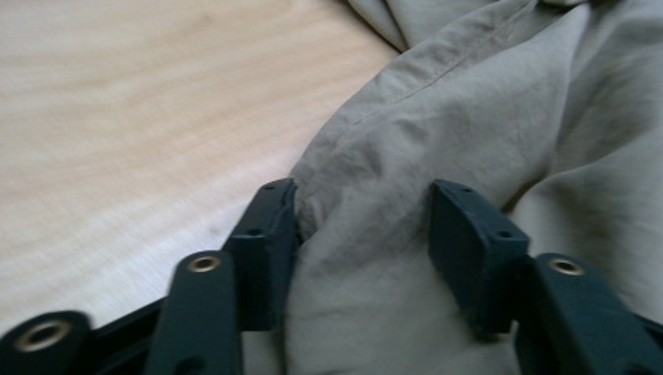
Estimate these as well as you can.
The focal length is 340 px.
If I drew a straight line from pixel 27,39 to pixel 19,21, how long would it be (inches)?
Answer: 0.6 in.
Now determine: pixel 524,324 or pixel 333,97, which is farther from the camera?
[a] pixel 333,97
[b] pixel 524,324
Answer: a
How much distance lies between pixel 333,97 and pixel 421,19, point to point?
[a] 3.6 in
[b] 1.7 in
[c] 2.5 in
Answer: c
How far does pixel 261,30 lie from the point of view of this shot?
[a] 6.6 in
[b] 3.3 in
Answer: a
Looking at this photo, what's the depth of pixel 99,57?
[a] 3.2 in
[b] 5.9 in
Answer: b
